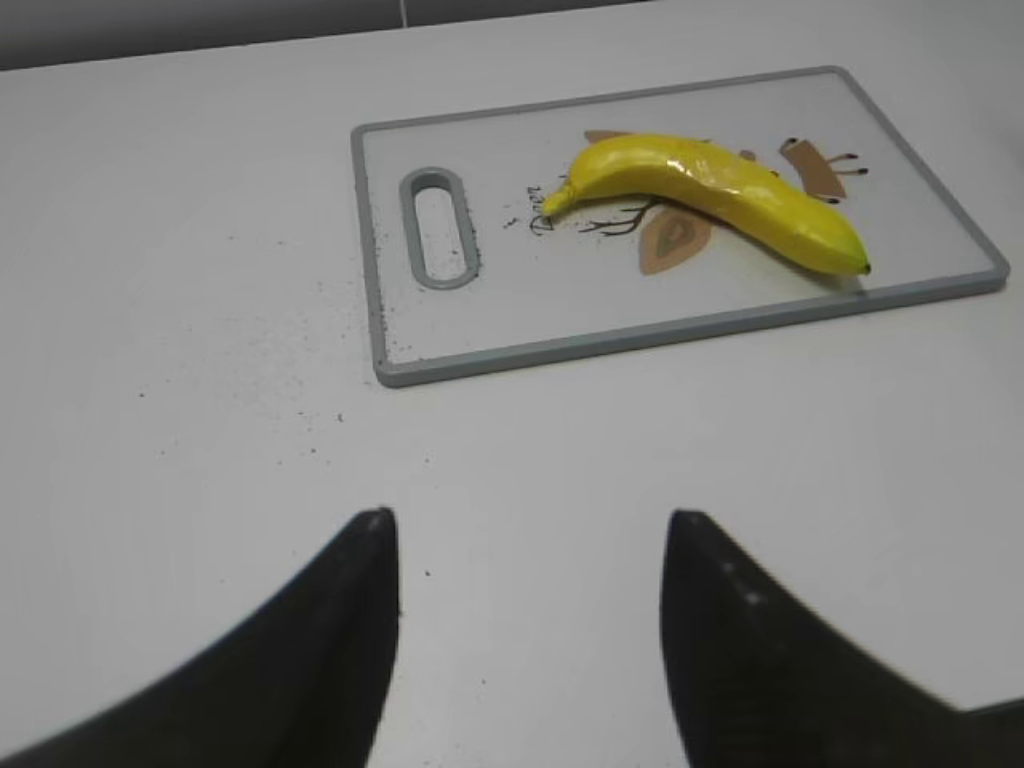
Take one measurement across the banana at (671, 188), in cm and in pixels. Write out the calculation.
Actual size ≈ 16.4 cm
Edges: (569, 168), (852, 225)
Apparent size = √((852 − 569)² + (225 − 168)²) = 289 px
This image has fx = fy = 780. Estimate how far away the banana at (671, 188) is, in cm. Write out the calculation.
Distance = focal length × actual size ÷ apparent size = 780 × 16.4 ÷ 289 = 44.3 cm
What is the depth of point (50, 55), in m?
0.670
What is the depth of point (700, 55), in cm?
60.0
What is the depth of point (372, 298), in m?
0.452
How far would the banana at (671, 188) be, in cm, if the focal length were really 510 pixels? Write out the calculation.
Distance = focal length × actual size ÷ apparent size = 510 × 16.4 ÷ 289 = 28.9 cm
